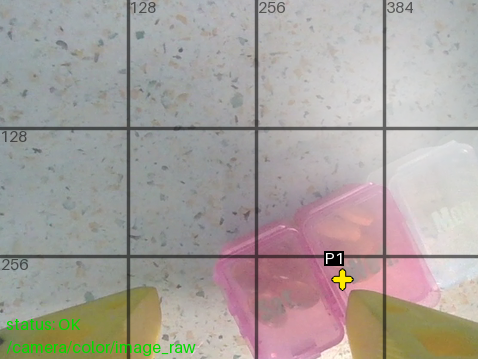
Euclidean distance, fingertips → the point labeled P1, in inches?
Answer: 1.1 inches
